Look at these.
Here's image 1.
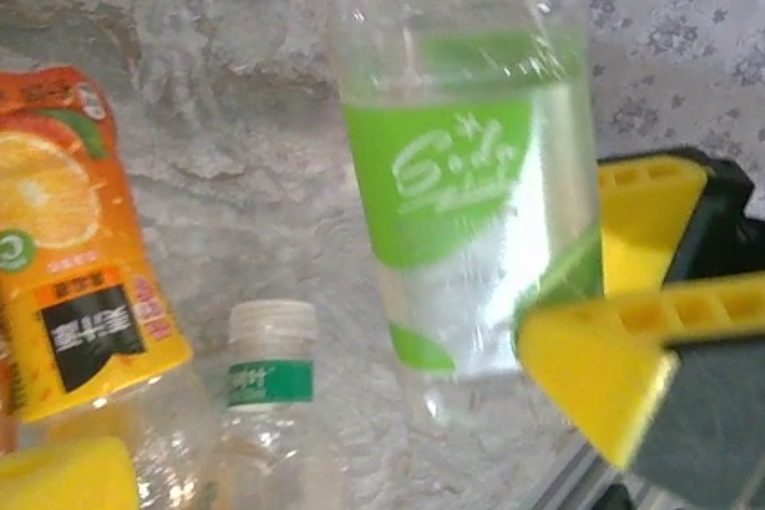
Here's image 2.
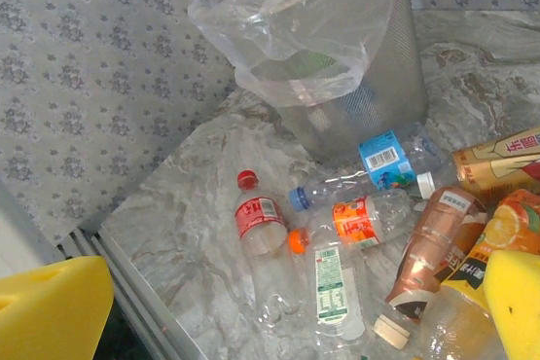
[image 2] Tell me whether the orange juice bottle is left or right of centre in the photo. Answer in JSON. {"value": "right"}
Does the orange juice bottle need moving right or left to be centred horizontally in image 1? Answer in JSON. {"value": "right"}
